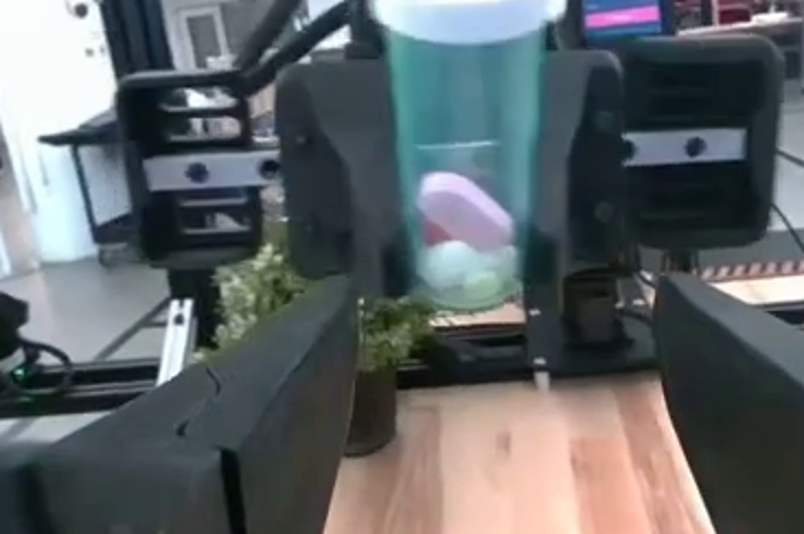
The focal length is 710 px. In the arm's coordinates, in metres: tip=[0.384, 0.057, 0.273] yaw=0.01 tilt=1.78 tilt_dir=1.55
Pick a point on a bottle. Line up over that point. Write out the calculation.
Bottle: pixel (469, 160)
Spot straight below the gripper: (511, 301)
Offset right in the image ≈ -0.003 m
Offset up in the image ≈ 0.015 m
Image right, in the arm's axes = (cos(yaw), sin(yaw)) = (cos(0.01), sin(0.01)) = (1.000, 0.010)
Image up, in the arm's axes = (-sin(yaw), cos(yaw)) = (-0.010, 1.000)
Move = offset right * image right + offset up * image up = -0.003 * (1.000, 0.010) + 0.015 * (-0.010, 1.000) = (-0.003, 0.015) m
Goal = tip + move = (0.384, 0.057) + (-0.003, 0.015) = (0.381, 0.072) m
Distance to move = sqrt((-0.003)^2 + 0.015^2) = 0.015 m
Lined up already (within 0.02 m)? 0.015 < 0.02, so yes
